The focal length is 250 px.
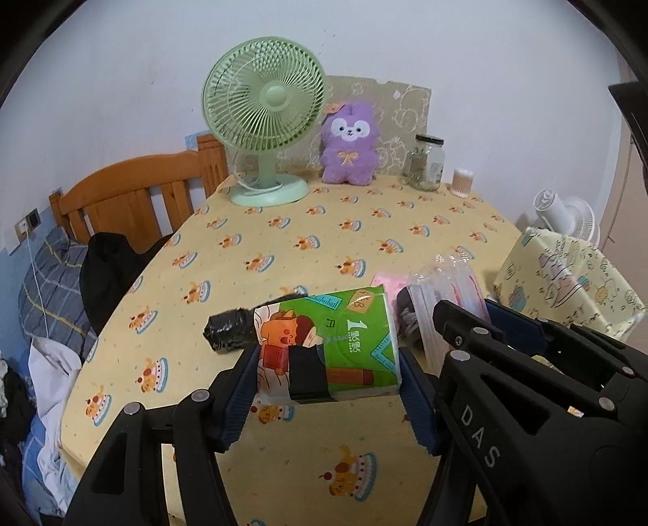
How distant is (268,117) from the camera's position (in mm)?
320

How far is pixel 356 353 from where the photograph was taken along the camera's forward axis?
0.335 feet

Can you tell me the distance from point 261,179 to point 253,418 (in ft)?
1.513

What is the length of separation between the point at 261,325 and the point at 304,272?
0.594ft

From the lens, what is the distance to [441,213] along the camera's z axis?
45.6 centimetres

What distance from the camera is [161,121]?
499 mm

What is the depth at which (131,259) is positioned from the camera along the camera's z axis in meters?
0.623

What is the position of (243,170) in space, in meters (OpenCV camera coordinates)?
(-0.239, -0.322, 0.634)

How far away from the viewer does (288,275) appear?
0.295 metres

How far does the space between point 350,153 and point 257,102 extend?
273 mm

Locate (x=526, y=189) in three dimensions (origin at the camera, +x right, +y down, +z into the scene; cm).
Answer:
(70.9, -33.2, 63.0)

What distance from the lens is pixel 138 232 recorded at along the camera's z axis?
2.311 ft

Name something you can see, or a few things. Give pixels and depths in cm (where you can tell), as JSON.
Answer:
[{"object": "pink packet", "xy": [387, 281]}, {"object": "green tissue pack", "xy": [328, 344], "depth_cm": 10.8}]

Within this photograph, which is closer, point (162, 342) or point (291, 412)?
point (291, 412)

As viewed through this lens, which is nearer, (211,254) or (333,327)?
(333,327)

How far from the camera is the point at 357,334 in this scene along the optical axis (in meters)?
0.107

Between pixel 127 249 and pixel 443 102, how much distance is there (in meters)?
1.041

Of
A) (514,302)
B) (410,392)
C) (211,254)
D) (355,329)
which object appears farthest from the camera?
(211,254)
